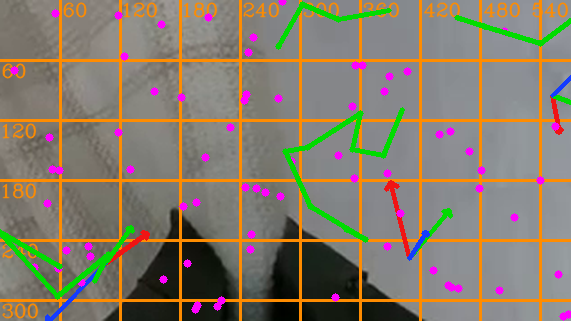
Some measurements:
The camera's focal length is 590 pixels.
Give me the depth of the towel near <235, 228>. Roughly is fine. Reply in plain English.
The towel near <235, 228> sits about 3 inches away.
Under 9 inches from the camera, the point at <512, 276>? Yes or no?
yes
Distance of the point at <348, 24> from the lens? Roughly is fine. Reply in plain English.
That's 7 inches.
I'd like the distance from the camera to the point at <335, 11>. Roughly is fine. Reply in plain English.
6 inches, roughly.
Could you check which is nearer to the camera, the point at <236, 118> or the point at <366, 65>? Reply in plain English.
The nearer one is the point at <236, 118>.
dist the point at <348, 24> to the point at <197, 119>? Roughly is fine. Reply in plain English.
Estimated: 3 inches.
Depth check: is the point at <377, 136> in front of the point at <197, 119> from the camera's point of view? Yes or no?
no
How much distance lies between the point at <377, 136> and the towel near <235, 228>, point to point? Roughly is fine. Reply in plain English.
My estimate is 3 inches.
